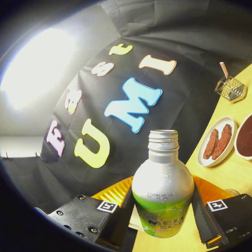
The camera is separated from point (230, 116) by 11.2 in.
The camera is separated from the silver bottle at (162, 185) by 3.1 in.
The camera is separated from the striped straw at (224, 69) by 9.3 in.
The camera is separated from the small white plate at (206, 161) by 10.6 in.
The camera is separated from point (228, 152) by 7.7 in.
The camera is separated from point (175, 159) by 3.6 in.
